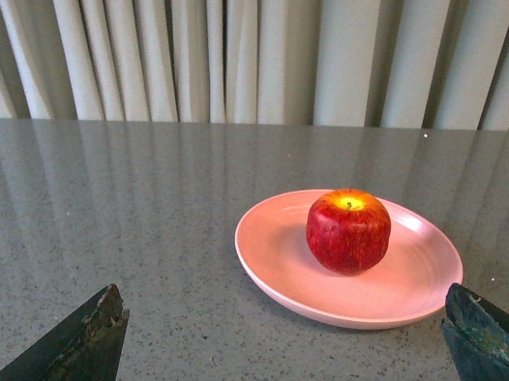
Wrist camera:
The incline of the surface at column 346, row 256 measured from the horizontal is 87 deg.
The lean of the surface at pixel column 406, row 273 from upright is 80 deg.
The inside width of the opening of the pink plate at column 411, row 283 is 7.3 inches.
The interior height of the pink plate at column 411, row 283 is 0.9 inches.
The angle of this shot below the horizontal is 26 deg.
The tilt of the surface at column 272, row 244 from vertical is 77 deg.
